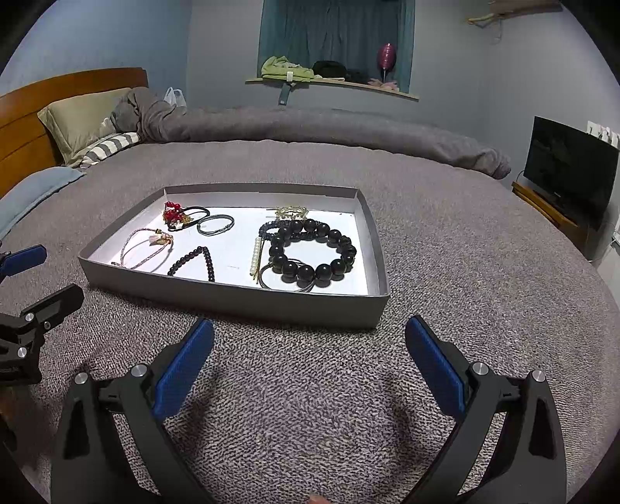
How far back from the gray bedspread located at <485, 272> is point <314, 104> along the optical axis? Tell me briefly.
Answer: Depth difference is 164.7 centimeters.
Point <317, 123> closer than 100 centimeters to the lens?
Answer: yes
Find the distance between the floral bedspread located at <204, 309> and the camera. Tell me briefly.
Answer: I don't see any floral bedspread in this image.
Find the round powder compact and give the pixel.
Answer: No round powder compact in view, so I can't say.
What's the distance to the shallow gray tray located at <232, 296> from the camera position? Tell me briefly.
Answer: 14.2 centimeters from the camera.
